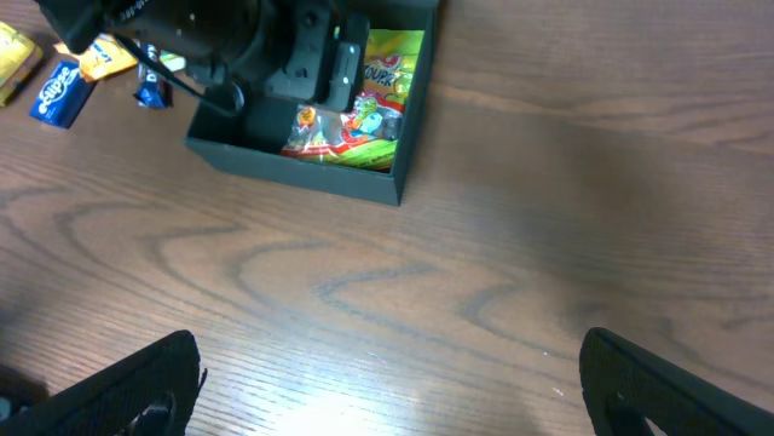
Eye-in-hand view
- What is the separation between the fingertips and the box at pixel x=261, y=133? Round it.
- 39 cm
